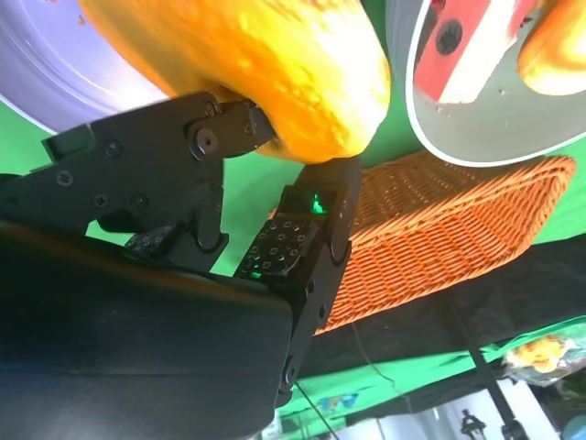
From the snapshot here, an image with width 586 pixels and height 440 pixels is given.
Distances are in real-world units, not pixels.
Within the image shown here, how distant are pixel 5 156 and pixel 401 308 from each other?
2.668 ft

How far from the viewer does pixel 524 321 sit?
0.808m

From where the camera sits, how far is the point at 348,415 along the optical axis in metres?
1.116

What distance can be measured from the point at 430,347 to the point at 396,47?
2.595 ft

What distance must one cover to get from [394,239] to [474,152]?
0.708 ft

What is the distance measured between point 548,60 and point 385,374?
769 millimetres

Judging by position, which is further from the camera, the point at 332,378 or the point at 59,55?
the point at 332,378

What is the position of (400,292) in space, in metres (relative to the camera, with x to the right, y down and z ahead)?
(0.121, 0.087, 0.419)

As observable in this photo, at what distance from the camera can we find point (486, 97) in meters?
0.243

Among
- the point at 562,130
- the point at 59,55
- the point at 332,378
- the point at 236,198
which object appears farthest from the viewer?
the point at 332,378

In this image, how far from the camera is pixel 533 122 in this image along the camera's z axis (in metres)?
0.243

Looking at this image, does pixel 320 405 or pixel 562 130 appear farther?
pixel 320 405

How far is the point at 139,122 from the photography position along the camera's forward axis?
8.6 centimetres

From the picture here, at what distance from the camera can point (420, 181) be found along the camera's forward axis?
0.300 metres

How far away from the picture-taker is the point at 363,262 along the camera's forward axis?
43.5 centimetres

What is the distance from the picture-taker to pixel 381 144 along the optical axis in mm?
318

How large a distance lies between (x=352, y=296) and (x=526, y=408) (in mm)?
1612

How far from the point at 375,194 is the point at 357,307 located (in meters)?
0.170

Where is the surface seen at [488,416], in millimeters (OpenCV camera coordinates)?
(674, 697, 1241)

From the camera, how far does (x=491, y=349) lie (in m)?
0.827

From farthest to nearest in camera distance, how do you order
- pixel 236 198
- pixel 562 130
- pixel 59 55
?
pixel 236 198 > pixel 562 130 > pixel 59 55

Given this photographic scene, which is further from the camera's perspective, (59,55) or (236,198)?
(236,198)

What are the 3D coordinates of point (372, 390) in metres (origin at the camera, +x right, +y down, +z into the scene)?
(0.186, 0.427, 0.884)
